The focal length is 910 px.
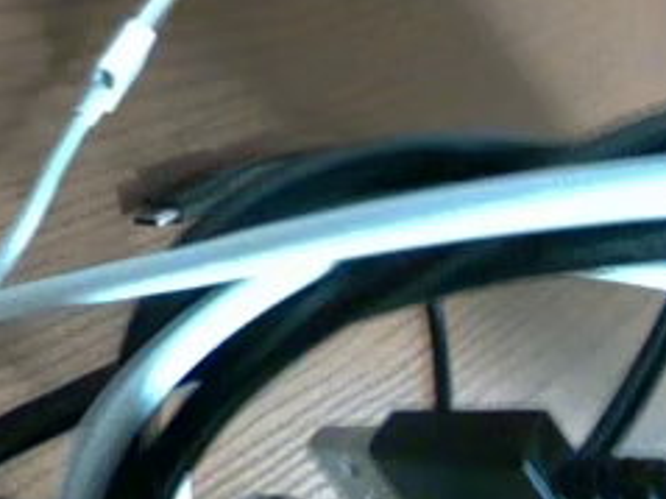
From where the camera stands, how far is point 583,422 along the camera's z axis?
14.88 inches

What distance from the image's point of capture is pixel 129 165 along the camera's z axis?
0.638 ft

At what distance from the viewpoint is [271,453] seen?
22.8 cm

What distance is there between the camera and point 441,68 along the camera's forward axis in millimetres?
307

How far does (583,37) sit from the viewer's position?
406 millimetres

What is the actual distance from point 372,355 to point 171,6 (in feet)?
0.375

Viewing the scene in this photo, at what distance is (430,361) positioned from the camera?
29.0 centimetres

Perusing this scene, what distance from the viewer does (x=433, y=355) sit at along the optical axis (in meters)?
0.292

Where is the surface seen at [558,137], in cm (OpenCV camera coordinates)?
(8.4, -4.4, 37.7)

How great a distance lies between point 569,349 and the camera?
1.224 feet

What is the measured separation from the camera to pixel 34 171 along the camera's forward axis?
6.84 inches

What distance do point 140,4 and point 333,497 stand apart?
13.6 cm

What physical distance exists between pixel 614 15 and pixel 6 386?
353 mm

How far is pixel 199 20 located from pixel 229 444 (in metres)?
0.101

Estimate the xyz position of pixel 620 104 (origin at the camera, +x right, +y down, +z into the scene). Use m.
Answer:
(0.122, -0.064, 0.432)

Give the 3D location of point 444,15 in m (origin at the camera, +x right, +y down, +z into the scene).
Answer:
(0.035, -0.077, 0.311)
